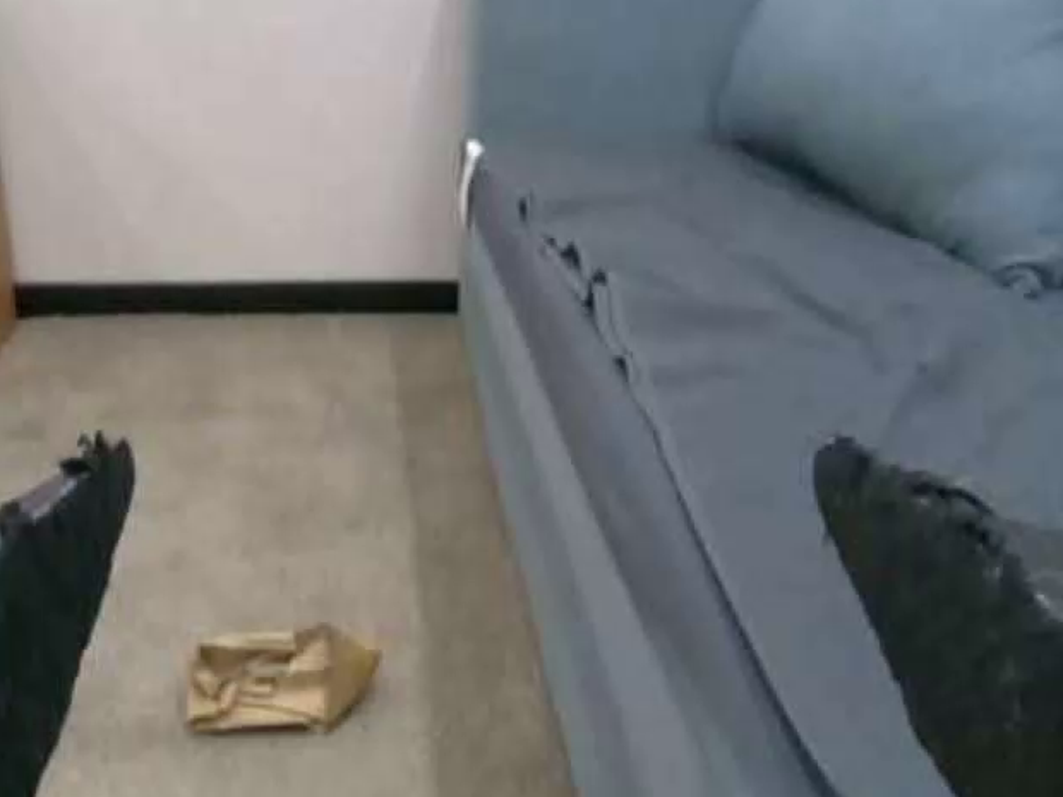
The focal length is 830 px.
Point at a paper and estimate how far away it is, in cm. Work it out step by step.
Position in the image: (278, 677)
Edges: (187, 682), (374, 675)
Span in the image = √((374 − 187)² + (682 − 675)²) = 187 px
Physical span ≈ 18.0 cm
Distance = focal length × physical span ÷ span in the image = 830 × 18.0 ÷ 187 = 79.9 cm
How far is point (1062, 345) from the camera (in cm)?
65.5
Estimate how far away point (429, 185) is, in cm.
154.1
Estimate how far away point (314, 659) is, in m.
0.79
